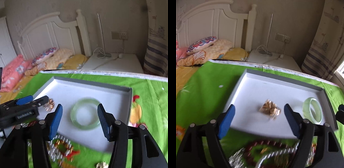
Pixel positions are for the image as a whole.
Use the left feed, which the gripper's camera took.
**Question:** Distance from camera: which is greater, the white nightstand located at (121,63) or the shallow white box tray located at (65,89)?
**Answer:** the white nightstand

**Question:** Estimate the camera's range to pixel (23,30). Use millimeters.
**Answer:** About 1001 millimeters from the camera.

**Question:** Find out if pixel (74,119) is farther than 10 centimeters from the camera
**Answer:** yes

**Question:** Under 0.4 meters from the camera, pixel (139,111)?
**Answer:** yes

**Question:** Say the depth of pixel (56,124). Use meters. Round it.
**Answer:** Somewhere near 0.08 meters.

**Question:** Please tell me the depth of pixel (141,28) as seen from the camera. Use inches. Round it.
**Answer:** I'd estimate 22 inches.

